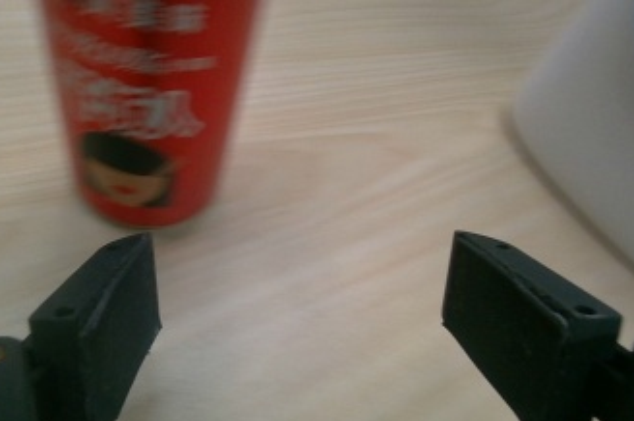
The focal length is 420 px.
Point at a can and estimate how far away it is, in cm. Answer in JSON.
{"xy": [147, 55], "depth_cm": 9.6}
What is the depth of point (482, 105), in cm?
25.9
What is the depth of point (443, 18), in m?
0.32
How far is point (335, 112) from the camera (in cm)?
22.0
